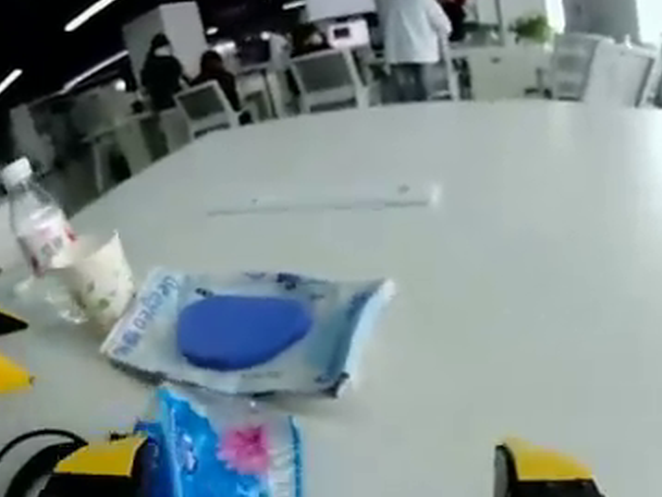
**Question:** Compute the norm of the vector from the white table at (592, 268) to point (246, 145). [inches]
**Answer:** 29.7 in

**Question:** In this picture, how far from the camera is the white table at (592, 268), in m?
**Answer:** 0.260 m

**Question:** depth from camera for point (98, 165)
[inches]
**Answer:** 168.1 in

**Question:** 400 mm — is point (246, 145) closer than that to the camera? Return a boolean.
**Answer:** False

